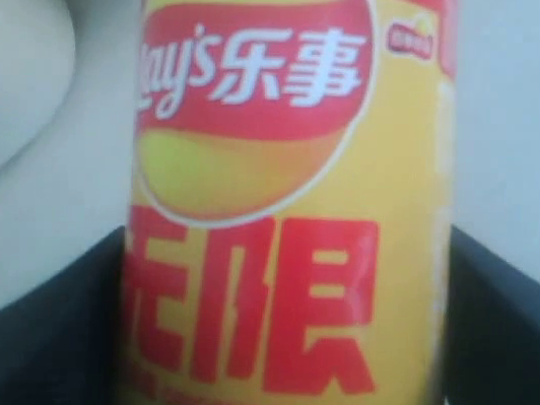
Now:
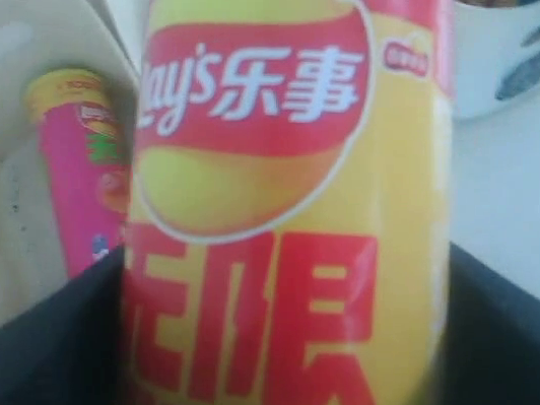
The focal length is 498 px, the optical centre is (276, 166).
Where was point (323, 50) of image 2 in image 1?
moved
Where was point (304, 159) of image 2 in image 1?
moved
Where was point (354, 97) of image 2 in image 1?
moved
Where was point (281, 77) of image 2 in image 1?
moved
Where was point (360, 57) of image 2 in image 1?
moved
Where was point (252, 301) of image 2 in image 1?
moved
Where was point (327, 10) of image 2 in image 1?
moved
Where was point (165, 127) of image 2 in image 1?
moved
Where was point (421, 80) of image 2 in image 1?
moved
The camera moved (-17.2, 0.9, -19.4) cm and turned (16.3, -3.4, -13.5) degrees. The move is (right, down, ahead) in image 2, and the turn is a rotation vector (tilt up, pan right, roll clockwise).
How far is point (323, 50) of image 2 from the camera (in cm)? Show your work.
Same point in image 1: it moved, so can't triangulate
Estimated depth ≈ 7.8 cm
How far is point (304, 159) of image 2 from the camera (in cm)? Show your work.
Same point in image 1: it moved, so can't triangulate
Estimated depth ≈ 7.6 cm
